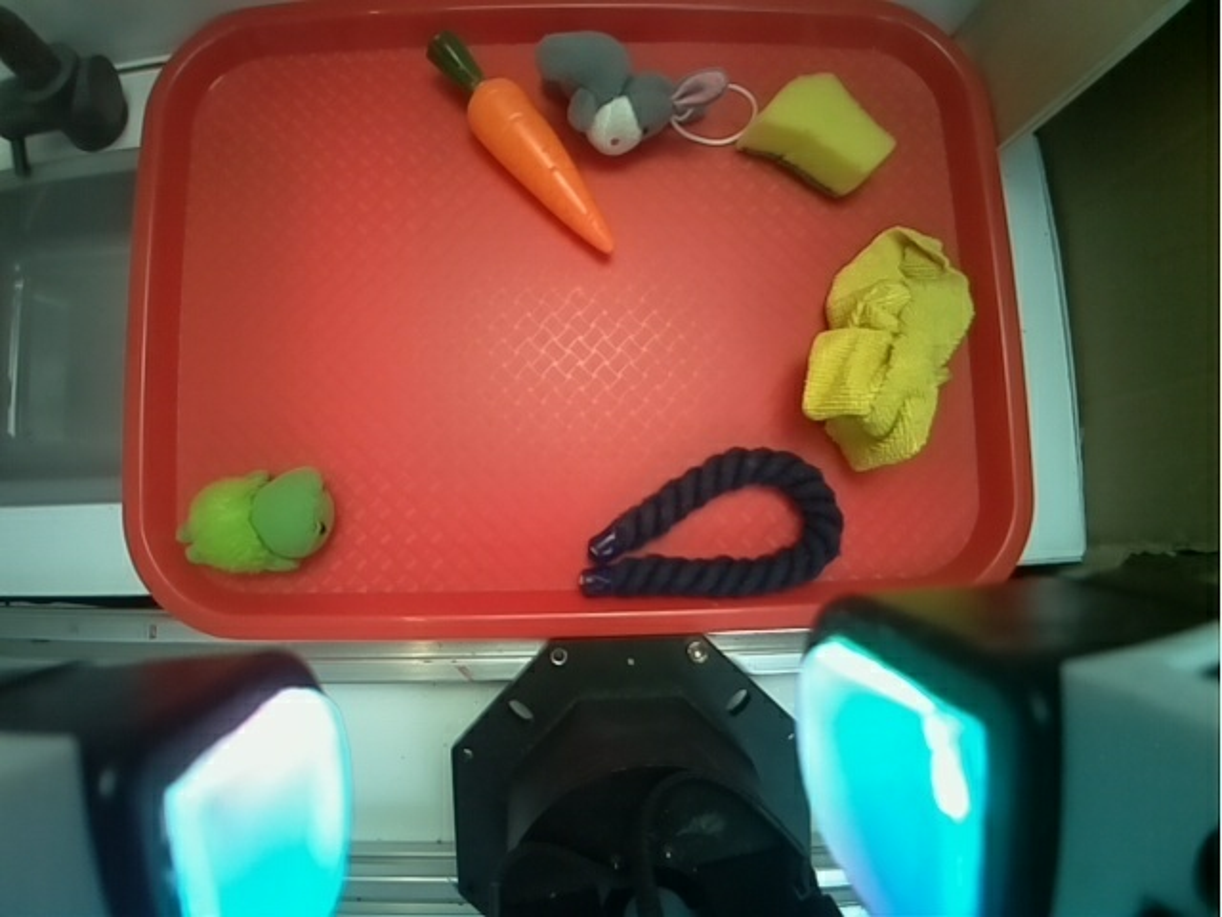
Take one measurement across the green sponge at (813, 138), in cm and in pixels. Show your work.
Real size: about 5.4 cm
Edges: (773, 98), (858, 183)
Size in the image = sqrt((858 - 773)^2 + (183 - 98)^2) = 120 px
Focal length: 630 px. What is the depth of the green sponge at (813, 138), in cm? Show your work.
Depth = focal length * real size / size in the image = 630 * 5.4 / 120 = 28.4 cm
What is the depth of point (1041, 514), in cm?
29.4
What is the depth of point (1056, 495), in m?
0.30
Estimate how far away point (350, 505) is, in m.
0.28
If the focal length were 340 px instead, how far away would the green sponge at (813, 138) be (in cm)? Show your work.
Depth = focal length * real size / size in the image = 340 * 5.4 / 120 = 15.3 cm
